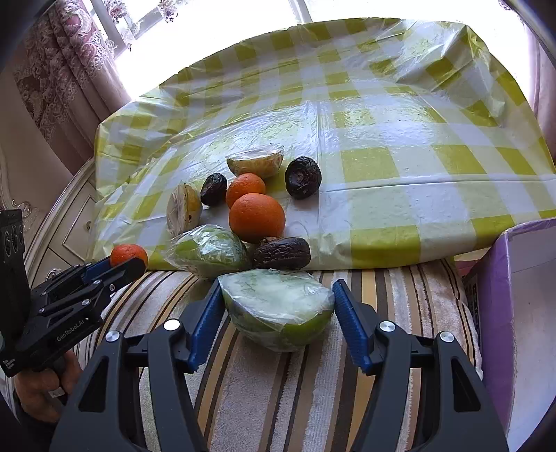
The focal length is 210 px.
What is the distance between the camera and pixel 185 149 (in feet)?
1.313

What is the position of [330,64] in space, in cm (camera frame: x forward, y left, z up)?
(40.8, -13.0, 42.0)

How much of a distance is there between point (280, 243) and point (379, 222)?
0.272ft

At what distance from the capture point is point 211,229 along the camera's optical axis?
151mm

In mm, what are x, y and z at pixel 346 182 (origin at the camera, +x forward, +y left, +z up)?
(197, -65, 47)

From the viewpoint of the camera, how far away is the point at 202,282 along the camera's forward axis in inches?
7.11

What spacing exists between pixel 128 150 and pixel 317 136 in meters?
0.496

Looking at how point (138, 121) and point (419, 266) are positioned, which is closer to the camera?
point (419, 266)

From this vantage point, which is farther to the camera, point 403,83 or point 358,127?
point 403,83

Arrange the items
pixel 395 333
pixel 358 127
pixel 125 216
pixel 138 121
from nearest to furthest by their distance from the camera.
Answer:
pixel 395 333 < pixel 358 127 < pixel 125 216 < pixel 138 121

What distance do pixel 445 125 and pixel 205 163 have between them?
0.370m

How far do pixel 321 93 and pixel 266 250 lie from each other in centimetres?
37.4

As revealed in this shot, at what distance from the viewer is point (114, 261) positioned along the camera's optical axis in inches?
6.00

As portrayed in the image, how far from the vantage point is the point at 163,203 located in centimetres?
29.4

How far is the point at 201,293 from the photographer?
166mm

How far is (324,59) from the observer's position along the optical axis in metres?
0.416

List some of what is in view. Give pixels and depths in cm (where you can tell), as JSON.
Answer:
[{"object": "striped towel", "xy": [264, 389], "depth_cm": 9.4}, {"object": "purple box", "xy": [521, 313]}]

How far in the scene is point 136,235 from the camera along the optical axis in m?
0.274
